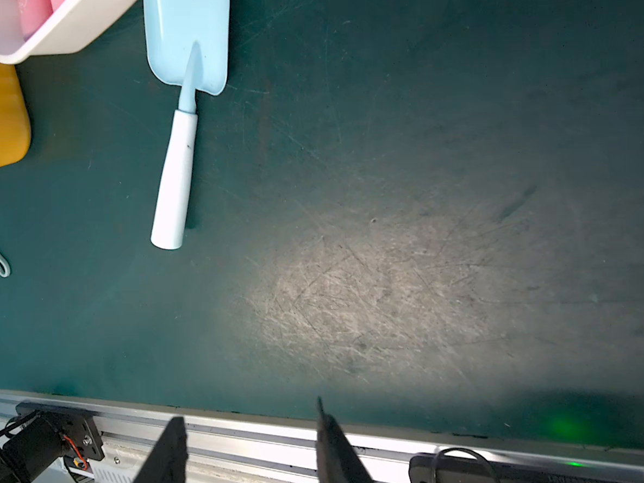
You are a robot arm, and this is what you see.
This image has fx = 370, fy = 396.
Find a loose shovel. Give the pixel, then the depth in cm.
[188, 70], 24.4 centimeters
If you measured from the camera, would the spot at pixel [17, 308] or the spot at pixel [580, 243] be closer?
spot at pixel [580, 243]
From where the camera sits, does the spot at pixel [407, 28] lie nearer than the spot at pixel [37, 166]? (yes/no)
yes
